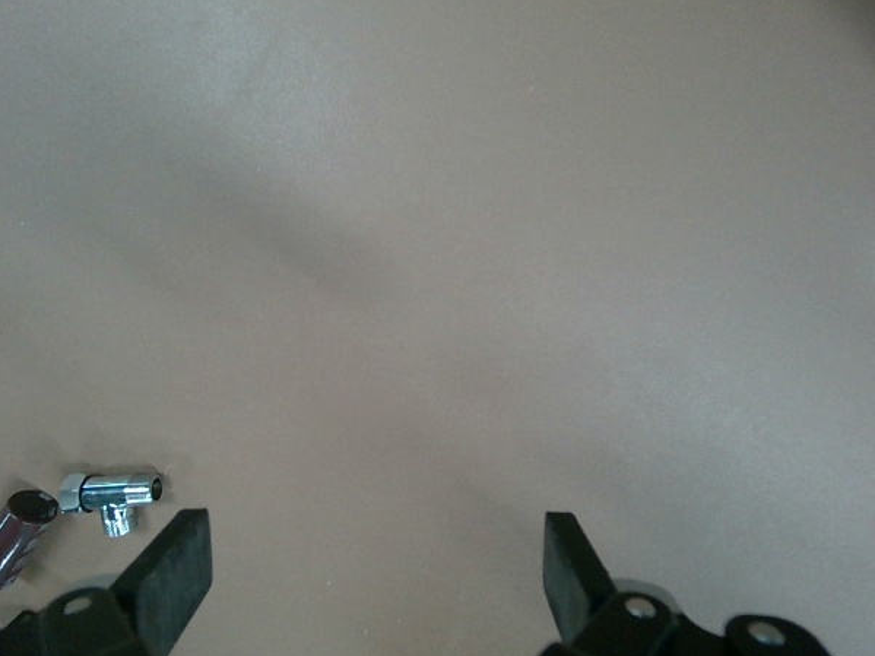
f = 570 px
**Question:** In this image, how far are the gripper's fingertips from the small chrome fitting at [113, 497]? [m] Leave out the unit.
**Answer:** 0.262

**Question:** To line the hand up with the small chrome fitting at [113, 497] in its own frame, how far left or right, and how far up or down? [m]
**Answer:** left by 0.178 / down by 0.060

